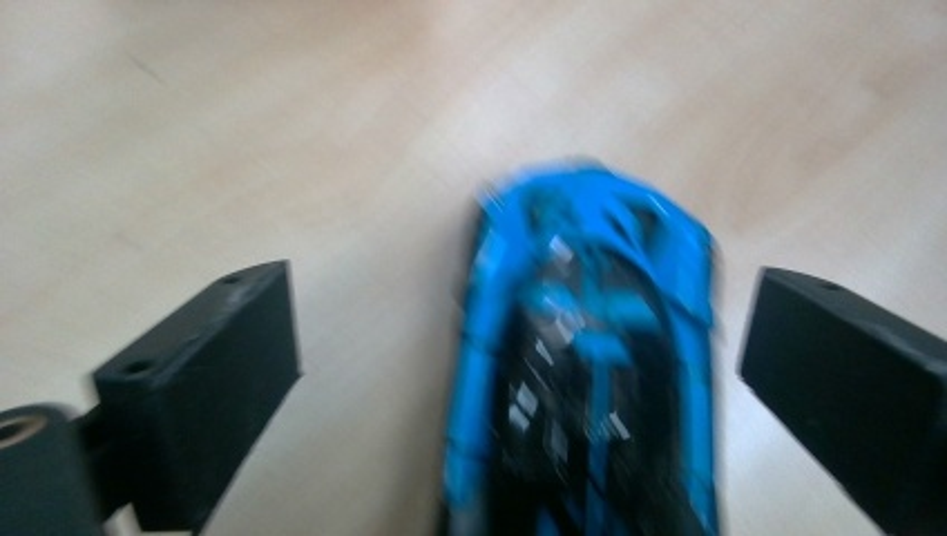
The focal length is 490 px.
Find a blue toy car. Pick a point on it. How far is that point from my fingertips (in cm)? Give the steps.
Where the fingertips would meet: at (517, 296), depth: about 11.2 cm
Blue toy car: at (586, 358), depth: about 11.3 cm
Ahead = object depth - fingertip depth = 11.3 - 11.2 = 0.1 cm
Right of the fingertips: about 1.6 cm
Down from the fingertips: about 1.5 cm
Straight-line distance = sqrt(ahead^2 + right^2 + down^2) = sqrt(0.1^2 + 1.6^2 + 1.5^2) = 2.2 cm
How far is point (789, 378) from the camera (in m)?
0.08
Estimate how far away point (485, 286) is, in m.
0.12
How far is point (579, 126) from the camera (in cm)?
17.2
